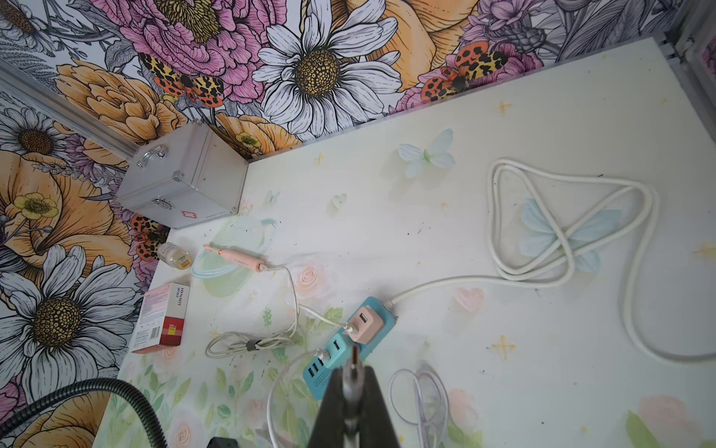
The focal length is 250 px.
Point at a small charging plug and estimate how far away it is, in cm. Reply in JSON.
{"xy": [366, 321], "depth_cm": 32.6}
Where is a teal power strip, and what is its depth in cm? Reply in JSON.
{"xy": [317, 372], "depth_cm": 38.0}
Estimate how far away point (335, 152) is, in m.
0.58
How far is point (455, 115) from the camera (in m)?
0.48
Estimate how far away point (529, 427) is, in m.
0.28
